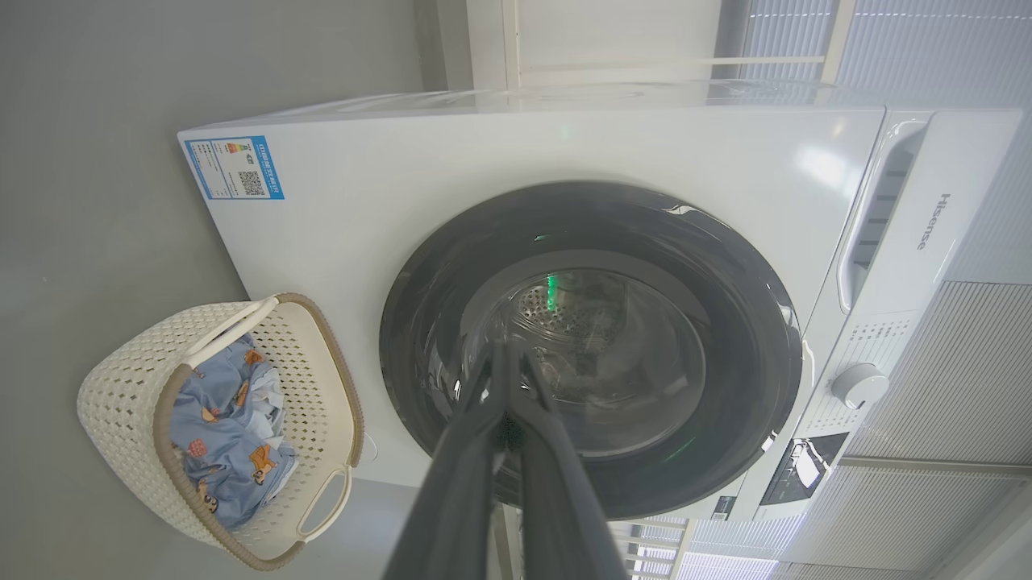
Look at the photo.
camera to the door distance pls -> Approximately 38.5 cm.
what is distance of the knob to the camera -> Approximately 40.8 cm.
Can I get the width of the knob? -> Approximately 5.0 cm.
